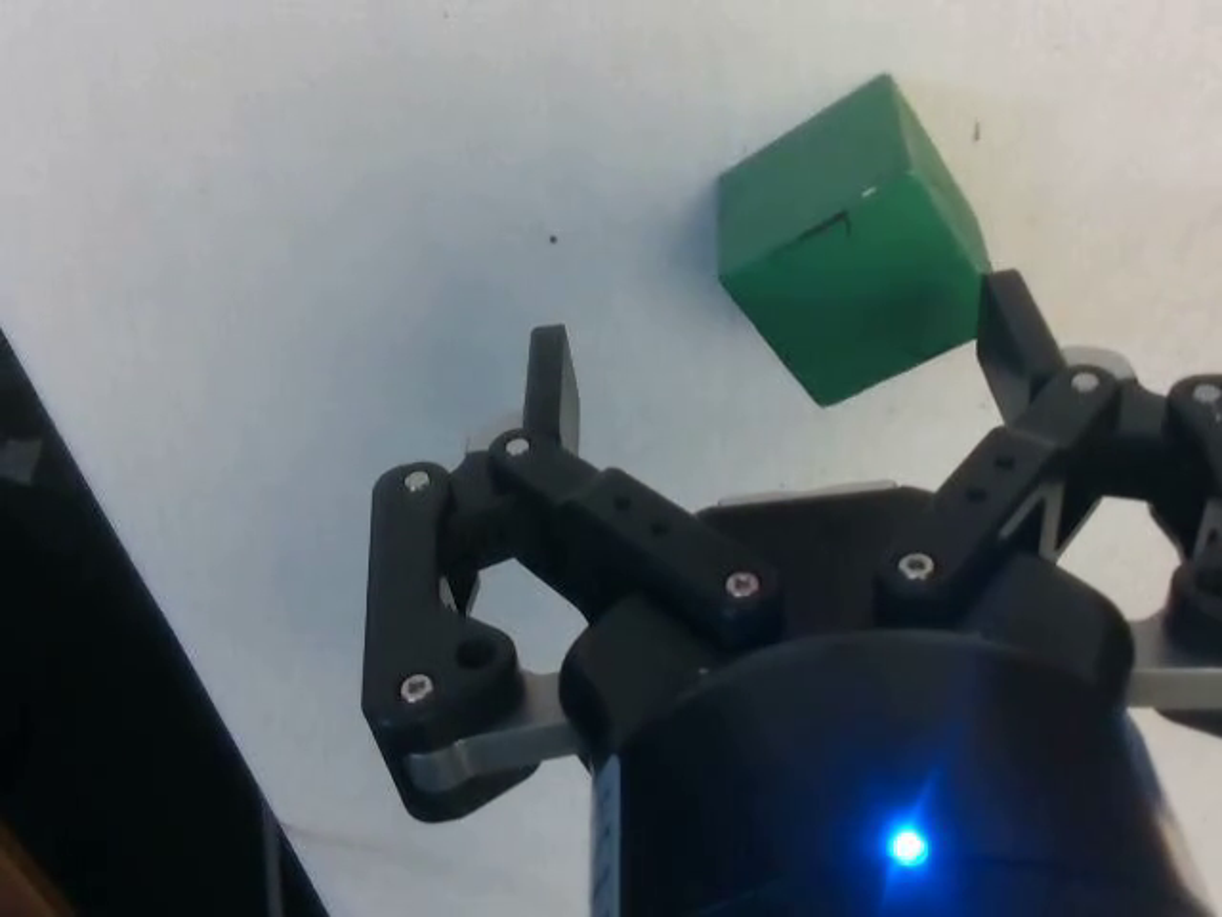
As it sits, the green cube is 5.1 centimeters tall.
